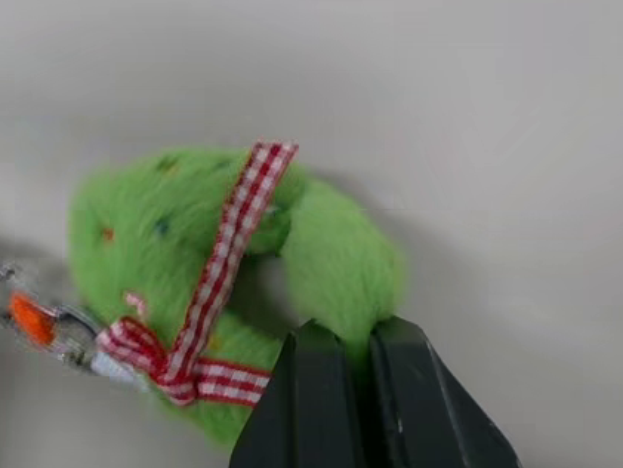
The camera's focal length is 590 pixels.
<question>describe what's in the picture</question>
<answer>A dark two-jaw gripper is at a green fuzzy ring-shaped plush with a red and white checked ribbon and a metal clasp-like attachment, on a plain light grey surface.</answer>
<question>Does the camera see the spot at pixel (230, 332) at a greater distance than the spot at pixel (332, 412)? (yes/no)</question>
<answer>yes</answer>
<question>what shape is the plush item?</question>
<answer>A ring with a hole in the middle.</answer>
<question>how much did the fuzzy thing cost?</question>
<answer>Can't tell its price from the photo.</answer>
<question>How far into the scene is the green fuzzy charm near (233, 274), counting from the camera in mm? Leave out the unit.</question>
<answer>98</answer>
